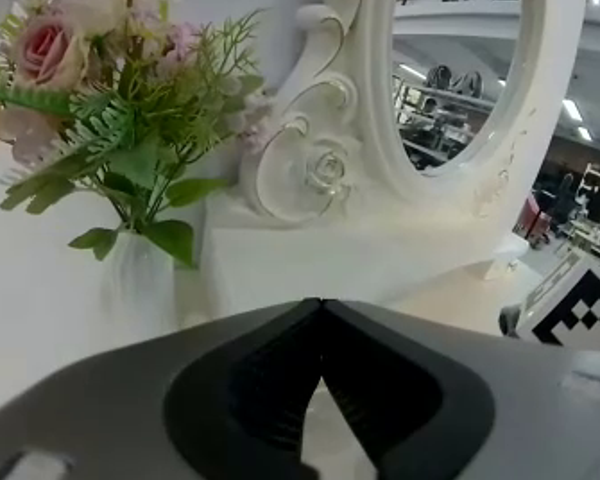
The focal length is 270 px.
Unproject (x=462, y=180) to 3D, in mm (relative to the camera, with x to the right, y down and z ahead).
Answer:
(330, -110, 485)

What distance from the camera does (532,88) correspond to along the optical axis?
421 millimetres

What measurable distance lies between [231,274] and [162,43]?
0.20m

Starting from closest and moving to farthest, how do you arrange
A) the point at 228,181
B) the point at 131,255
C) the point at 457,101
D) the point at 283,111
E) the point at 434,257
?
the point at 131,255 → the point at 283,111 → the point at 228,181 → the point at 434,257 → the point at 457,101

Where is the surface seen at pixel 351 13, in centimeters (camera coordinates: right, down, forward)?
(5.3, -23.0, 21.2)

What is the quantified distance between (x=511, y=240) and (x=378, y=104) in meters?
0.58

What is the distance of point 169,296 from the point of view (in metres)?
0.27

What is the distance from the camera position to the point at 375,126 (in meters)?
0.30

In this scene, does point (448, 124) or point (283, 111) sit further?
point (448, 124)

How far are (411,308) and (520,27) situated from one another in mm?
656

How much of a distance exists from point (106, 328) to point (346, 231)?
0.33 meters

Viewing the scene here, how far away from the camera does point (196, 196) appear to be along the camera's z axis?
0.24 meters

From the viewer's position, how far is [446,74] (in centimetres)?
322.3

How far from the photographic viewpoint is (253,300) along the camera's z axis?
0.805 feet

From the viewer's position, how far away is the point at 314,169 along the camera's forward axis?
29.9 centimetres

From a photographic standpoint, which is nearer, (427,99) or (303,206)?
(303,206)

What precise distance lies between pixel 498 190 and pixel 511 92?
0.24 m

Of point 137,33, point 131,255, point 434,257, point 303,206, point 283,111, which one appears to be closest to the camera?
point 137,33

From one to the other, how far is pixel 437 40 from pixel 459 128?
58.79 inches

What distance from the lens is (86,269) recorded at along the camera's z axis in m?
0.26

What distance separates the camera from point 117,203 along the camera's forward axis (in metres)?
0.18

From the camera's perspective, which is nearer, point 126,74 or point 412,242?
point 126,74

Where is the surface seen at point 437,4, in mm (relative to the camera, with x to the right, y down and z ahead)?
(1964, -3221, 2596)
